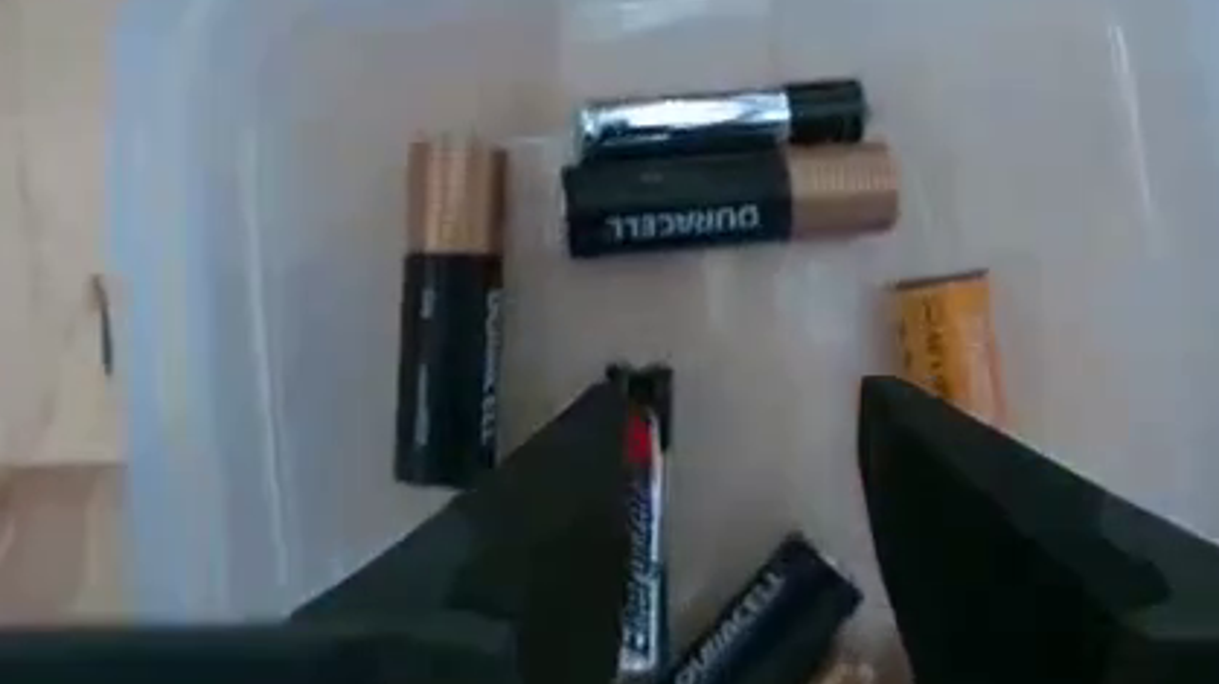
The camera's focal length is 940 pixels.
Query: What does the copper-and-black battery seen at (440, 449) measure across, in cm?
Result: 1.2 cm
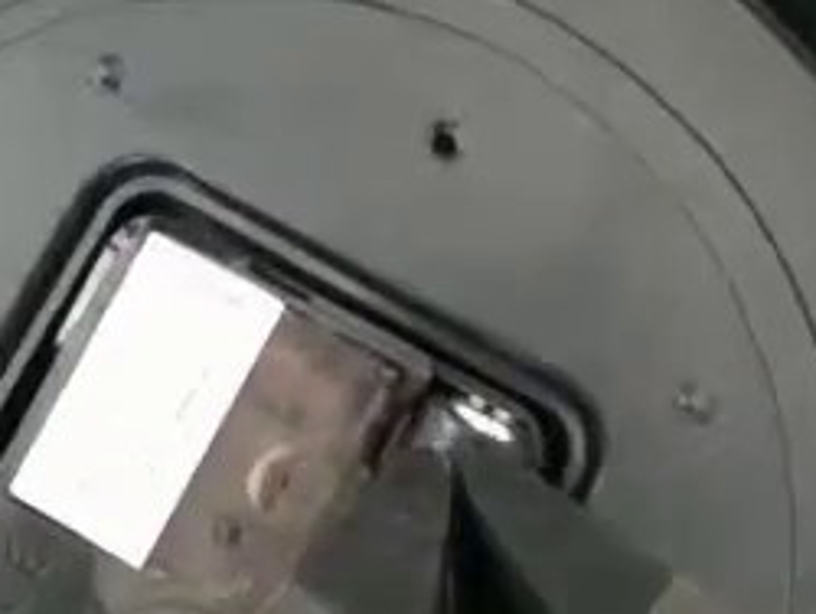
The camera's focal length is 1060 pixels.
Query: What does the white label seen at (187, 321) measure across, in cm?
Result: 1.9 cm
